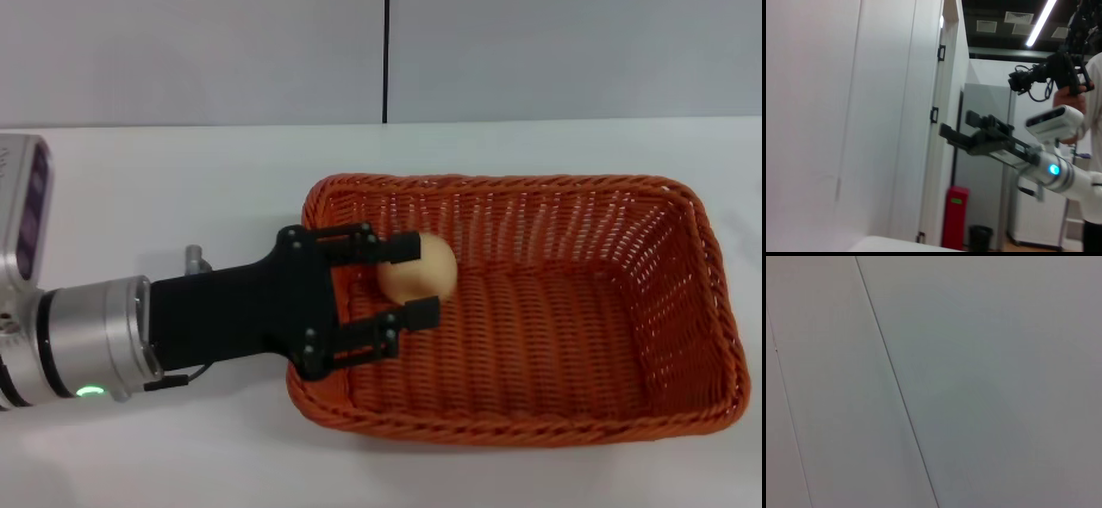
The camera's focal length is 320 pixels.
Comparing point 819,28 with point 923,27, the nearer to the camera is point 819,28.
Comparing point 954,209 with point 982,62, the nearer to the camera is point 954,209.
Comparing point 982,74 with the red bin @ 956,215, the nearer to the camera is the red bin @ 956,215.
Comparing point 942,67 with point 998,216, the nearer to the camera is point 942,67.
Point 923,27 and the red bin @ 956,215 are 1.2 m apart.
